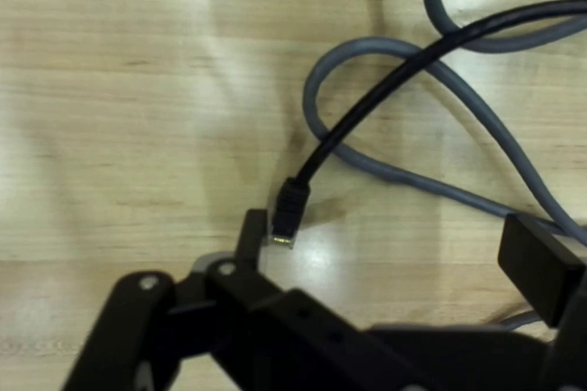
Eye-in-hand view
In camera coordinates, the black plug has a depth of 17.5 centimetres.
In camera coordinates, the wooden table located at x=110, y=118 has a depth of 17.1 centimetres.
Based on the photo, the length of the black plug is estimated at 2.8 centimetres.
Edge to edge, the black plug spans 1.2 centimetres.
